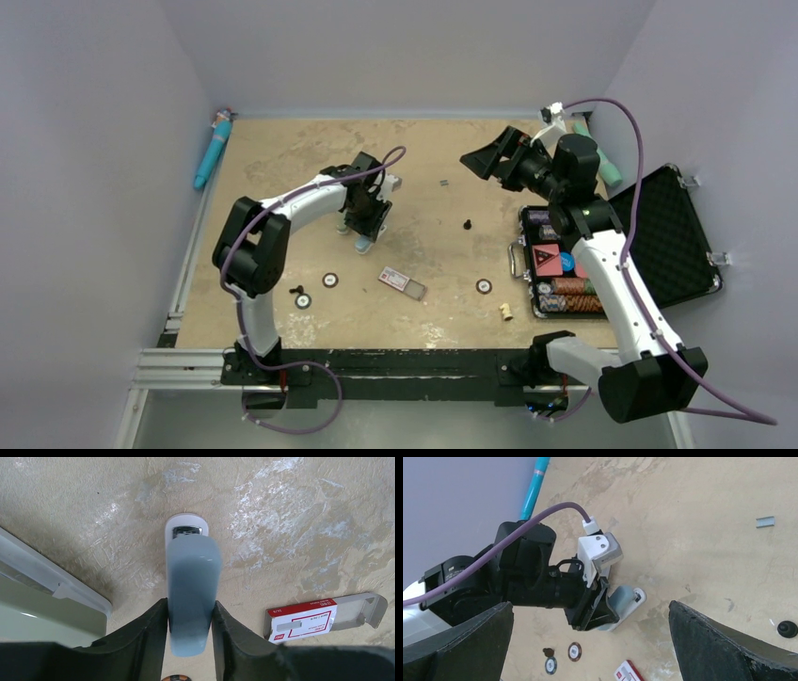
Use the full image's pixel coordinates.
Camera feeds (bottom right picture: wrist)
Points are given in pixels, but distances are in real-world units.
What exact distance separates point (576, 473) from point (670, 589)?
0.441 metres

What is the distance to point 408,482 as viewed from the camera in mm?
674

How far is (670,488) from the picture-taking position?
0.522m

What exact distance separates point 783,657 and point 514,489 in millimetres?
899

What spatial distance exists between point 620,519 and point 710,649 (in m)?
0.510

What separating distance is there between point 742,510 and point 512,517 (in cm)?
67.9

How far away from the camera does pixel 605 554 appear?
1.211ft

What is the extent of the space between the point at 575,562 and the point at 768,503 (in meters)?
0.290

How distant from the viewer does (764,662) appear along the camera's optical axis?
2.78 inches

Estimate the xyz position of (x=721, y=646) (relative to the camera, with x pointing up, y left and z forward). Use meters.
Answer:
(-0.025, -0.039, 0.089)

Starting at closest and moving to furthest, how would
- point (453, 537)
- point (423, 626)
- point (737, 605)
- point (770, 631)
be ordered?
point (423, 626)
point (770, 631)
point (737, 605)
point (453, 537)

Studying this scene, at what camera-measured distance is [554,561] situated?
0.708m

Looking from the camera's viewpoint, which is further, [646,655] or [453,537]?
[453,537]

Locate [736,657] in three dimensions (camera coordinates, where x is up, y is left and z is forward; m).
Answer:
(-0.026, -0.039, 0.080)

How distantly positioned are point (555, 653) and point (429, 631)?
13.24 inches

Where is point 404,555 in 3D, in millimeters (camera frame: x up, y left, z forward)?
(34, 503, 685)

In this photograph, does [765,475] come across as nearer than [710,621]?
No

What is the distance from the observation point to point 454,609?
0.316 meters

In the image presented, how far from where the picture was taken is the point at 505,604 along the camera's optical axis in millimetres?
137

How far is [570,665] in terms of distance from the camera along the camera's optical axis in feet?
1.897

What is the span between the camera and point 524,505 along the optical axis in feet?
2.879

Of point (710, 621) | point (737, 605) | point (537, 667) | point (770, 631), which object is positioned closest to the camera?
point (710, 621)

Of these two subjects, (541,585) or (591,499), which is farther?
(591,499)
